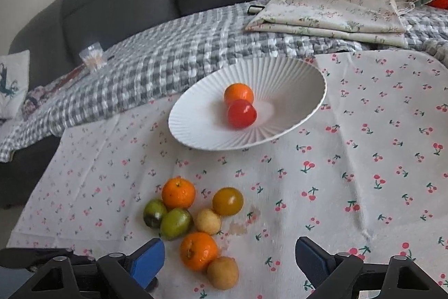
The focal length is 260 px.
[request] Applying a synthetic depth-of-field filter focused right near the lens, which would lose more detail, the orange located at (198, 247) or the red tomato located at (242, 114)?
A: the red tomato
B: the orange
[reply] A: the red tomato
[request] In a depth map coloured red for near and blue for far, would the red tomato located at (242, 114) be redder than the orange located at (198, 247)?
A: no
B: yes
[reply] A: no
